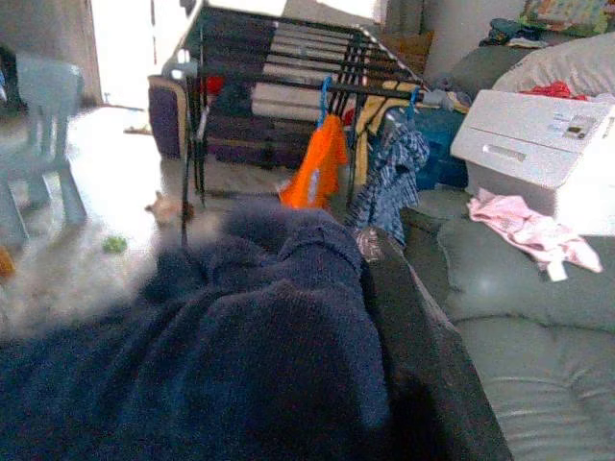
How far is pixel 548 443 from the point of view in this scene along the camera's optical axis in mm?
595

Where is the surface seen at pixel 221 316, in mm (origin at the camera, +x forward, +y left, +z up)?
(70, 16, -16)

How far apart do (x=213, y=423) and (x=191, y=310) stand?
2.2 centimetres

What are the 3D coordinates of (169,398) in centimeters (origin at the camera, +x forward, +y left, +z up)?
(6.7, 2.4, -3.0)

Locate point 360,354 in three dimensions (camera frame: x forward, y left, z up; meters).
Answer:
(0.060, -0.008, -0.020)

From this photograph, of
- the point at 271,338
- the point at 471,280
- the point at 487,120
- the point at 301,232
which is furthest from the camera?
the point at 487,120

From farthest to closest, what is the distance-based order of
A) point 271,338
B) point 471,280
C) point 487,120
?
point 487,120
point 471,280
point 271,338

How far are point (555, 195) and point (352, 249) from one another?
92.3 cm

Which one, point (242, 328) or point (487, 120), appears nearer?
point (242, 328)

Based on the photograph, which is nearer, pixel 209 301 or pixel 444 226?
pixel 209 301

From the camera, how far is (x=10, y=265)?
4.063ft

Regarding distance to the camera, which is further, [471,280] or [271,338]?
[471,280]

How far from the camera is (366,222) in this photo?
726 mm

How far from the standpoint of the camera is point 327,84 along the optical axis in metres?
0.706

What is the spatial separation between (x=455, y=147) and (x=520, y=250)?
1.234 feet

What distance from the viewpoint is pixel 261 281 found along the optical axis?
3.19 inches

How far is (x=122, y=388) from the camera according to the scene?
0.233ft

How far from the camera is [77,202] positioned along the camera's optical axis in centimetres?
149.6

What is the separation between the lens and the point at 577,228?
89.7 centimetres

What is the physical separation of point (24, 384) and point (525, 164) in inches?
39.39

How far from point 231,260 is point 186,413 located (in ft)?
0.126

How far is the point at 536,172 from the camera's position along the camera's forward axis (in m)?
0.866

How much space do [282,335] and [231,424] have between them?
16 mm
